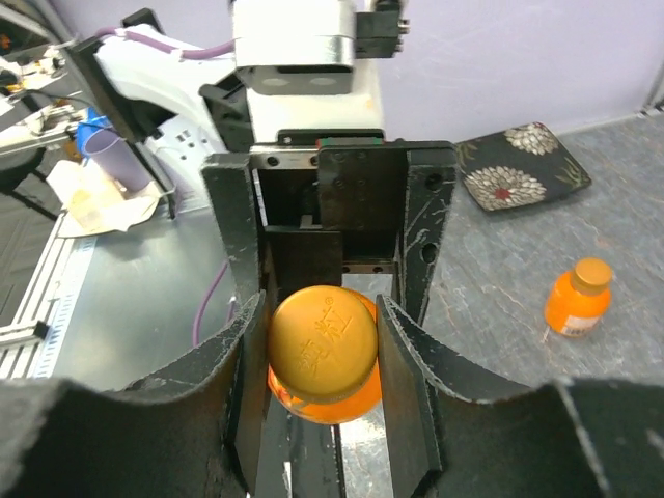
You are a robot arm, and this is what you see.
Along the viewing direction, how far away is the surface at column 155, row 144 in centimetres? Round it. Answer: Its depth is about 48 cm.
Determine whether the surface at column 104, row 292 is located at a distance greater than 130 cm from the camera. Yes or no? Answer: no
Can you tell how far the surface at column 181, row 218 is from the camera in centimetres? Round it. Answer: It's about 84 cm away.
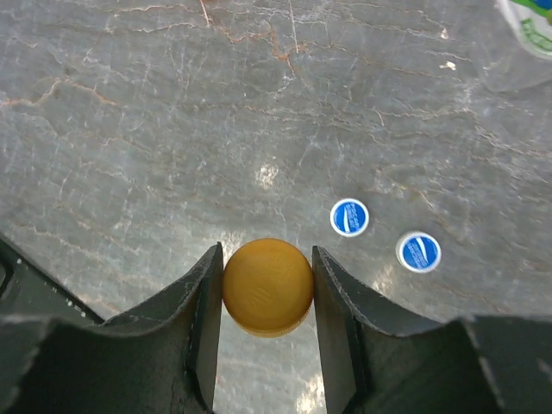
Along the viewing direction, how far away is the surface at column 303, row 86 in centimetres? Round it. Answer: Its depth is about 29 cm.
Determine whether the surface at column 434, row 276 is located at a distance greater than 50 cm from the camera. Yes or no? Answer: no
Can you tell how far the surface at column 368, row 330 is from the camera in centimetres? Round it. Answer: It's about 6 cm away.
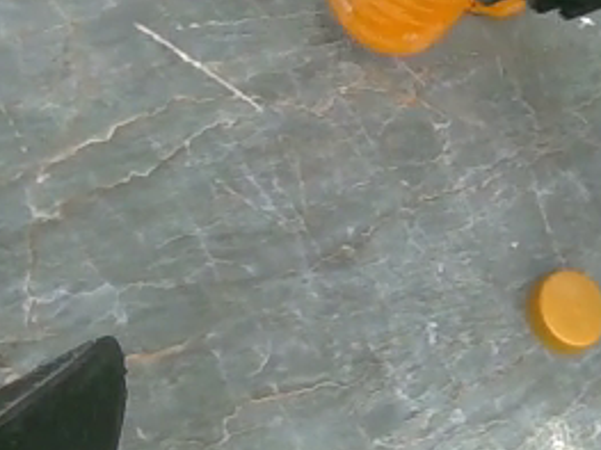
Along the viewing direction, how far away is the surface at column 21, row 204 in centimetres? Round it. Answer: Its depth is about 37 cm.
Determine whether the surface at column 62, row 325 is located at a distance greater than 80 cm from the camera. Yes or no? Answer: no
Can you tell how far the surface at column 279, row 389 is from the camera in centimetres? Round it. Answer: It's about 37 cm away.
